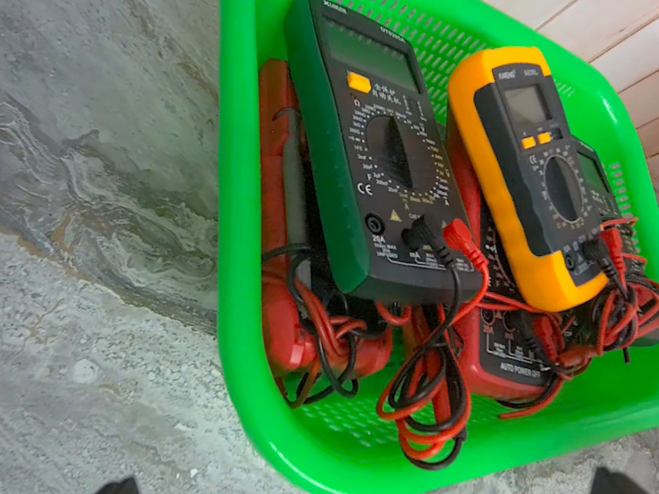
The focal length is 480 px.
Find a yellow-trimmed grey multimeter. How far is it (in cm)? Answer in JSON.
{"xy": [506, 108], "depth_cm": 25.0}
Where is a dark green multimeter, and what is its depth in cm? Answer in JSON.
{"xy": [374, 140], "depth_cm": 23.3}
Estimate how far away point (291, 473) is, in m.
0.17
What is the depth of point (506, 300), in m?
0.26
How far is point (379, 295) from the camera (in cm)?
20.8
